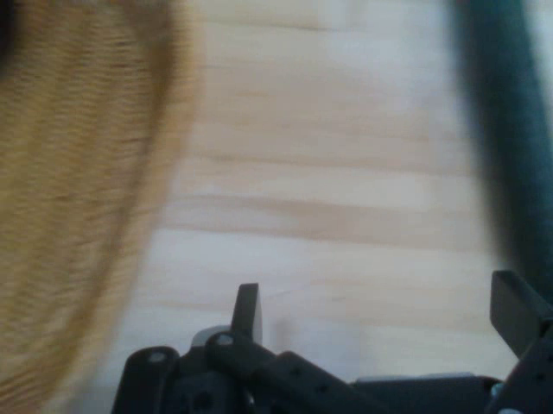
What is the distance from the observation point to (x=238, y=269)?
29.5 centimetres

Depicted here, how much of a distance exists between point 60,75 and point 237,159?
0.12 meters

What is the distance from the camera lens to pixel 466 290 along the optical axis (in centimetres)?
29.2

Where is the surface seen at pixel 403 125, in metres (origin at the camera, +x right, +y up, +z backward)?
(0.077, 0.049, -0.319)

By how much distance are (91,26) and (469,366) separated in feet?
0.96

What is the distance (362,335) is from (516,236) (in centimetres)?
10.5

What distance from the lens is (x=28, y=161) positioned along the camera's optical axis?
11.81 inches

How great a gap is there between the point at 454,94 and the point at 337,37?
81 millimetres

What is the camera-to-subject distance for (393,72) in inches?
12.95

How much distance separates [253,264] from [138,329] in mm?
72

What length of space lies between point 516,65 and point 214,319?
0.23 metres

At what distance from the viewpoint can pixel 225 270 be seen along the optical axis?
295mm

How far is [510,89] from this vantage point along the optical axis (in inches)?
12.52

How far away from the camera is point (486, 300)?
0.29m

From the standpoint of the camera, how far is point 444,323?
0.943ft

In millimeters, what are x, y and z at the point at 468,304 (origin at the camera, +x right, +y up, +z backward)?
(106, -54, -290)

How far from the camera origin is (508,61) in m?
0.32

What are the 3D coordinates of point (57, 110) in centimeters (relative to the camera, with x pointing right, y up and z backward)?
(-12.8, 5.6, -30.8)
